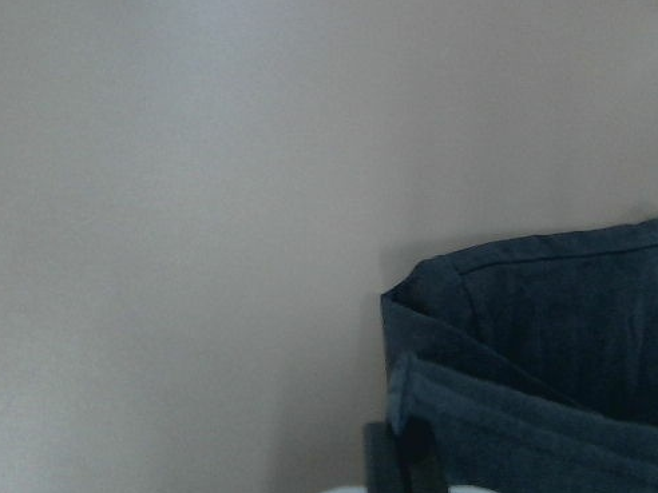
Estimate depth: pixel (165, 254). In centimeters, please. 24 cm.
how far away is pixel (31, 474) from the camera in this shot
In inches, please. 8 in.
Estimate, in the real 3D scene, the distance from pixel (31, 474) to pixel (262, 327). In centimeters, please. 9 cm.
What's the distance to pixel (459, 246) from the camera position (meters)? 0.28 m.
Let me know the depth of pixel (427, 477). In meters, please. 0.13 m.
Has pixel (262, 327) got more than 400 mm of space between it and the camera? No.
